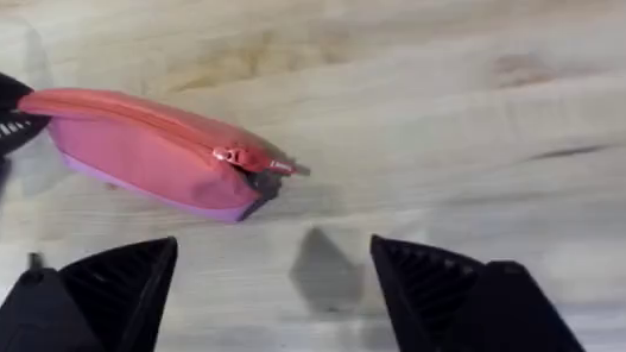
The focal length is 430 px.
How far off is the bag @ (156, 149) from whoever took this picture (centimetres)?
About 35cm from the camera.

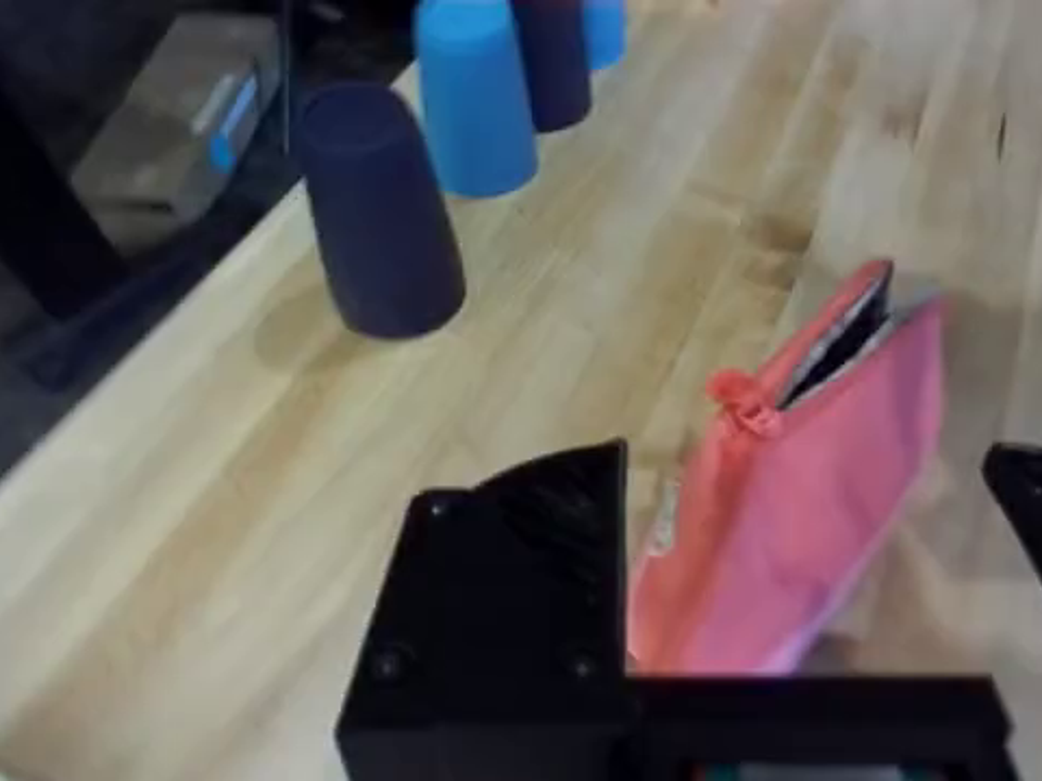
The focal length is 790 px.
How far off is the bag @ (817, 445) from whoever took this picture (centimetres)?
About 34cm from the camera.

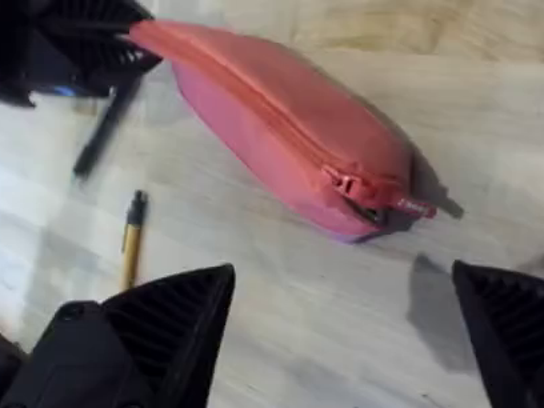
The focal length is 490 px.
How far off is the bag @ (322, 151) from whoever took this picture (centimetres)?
About 27cm from the camera.

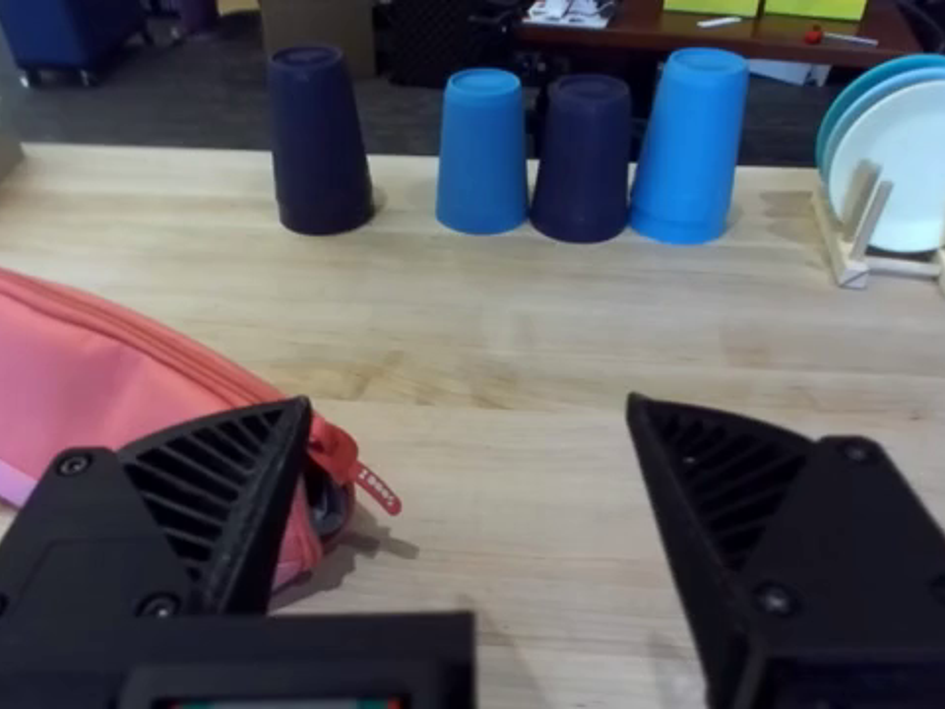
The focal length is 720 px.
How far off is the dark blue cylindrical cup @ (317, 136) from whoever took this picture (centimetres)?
About 50cm from the camera.

